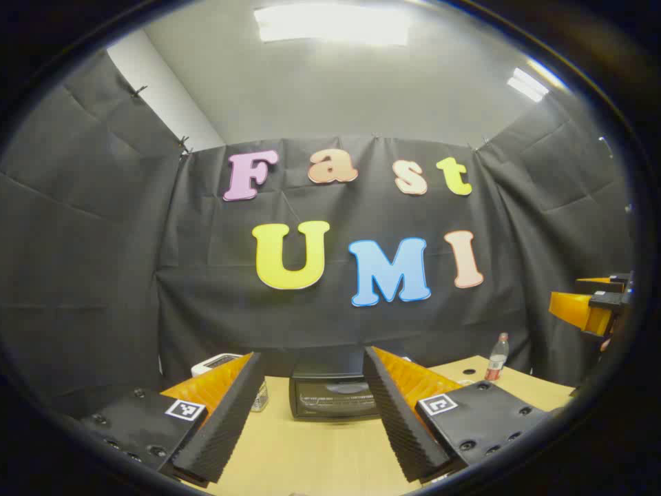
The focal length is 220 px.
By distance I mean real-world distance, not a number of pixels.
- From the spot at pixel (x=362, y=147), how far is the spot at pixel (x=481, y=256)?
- 37.6 in.
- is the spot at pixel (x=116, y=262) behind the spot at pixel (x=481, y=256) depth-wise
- No.
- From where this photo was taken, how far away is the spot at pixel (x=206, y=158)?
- 43.5 in.
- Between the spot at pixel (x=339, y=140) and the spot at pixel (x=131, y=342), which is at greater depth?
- The spot at pixel (x=339, y=140).
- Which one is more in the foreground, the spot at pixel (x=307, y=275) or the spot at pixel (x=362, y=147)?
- The spot at pixel (x=307, y=275).
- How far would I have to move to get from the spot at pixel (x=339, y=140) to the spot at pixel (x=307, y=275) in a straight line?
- 36.1 in.
